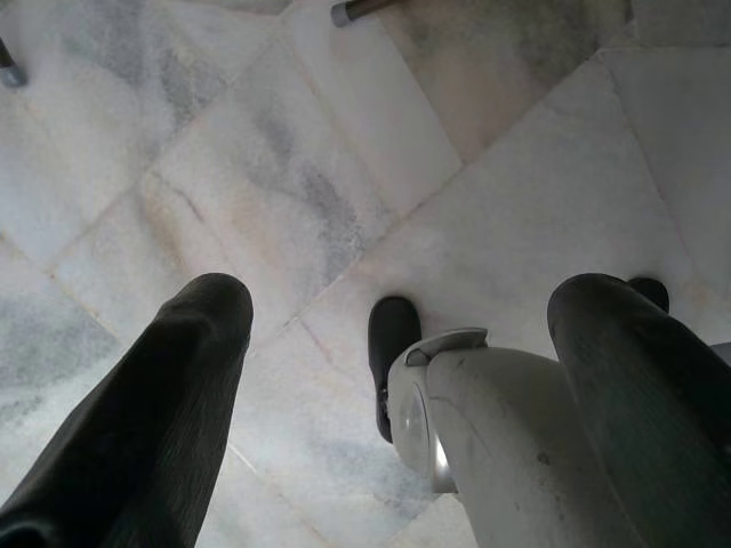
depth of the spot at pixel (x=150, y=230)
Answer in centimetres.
60.3 cm

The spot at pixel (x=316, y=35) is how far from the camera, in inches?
23.1 in

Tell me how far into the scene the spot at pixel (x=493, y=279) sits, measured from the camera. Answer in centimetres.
60.7 cm

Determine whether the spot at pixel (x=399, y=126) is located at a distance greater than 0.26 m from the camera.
Yep

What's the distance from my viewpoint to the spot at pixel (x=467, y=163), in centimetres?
59.7 cm

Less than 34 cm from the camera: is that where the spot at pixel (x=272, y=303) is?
Nope

